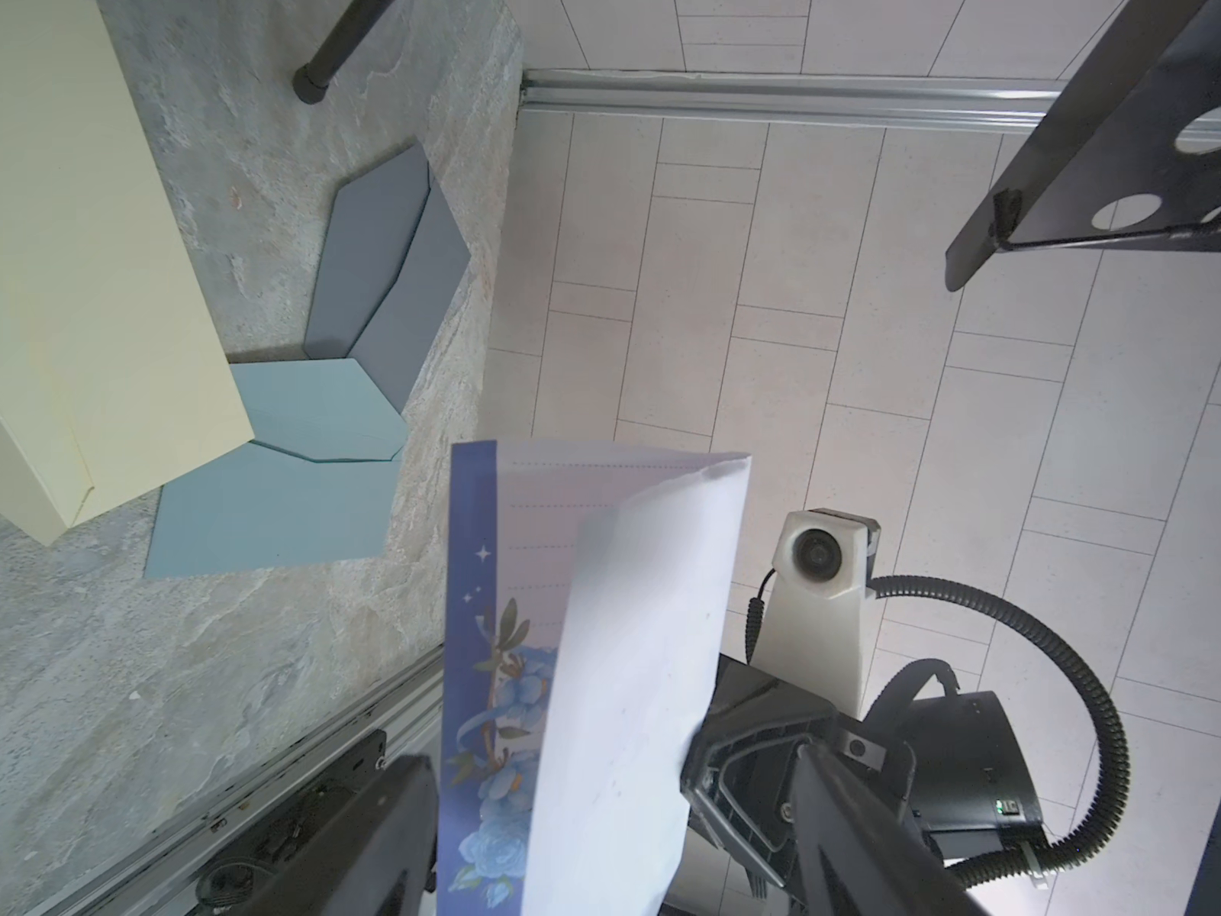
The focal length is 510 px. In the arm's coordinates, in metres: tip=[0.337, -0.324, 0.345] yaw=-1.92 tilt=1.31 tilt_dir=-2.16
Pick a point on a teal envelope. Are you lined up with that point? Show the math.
Teal envelope: pixel (289, 501)
Spot straight below the gripper: left of the image
Offset right in the image ≈ 0.183 m
Offset up in the image ≈ -0.173 m
Image right, in the arm's axes = (cos(yaw), sin(yaw)) = (cos(-1.92), sin(-1.92)) = (-0.342, -0.940)
Image up, in the arm's axes = (-sin(yaw), cos(yaw)) = (0.940, -0.342)
Move = offset right · image right + offset up · image up = 0.183 · (-0.342, -0.940) + (-0.173) · (0.940, -0.342) = (-0.225, -0.113) m
Goal = tip + move = (0.337, -0.324) + (-0.225, -0.113) = (0.112, -0.437) m
Length of the move = √((-0.225)² + (-0.113)²) = 0.252 m
Lined up (within 0.02 m)? 0.252 ≥ 0.02, so no
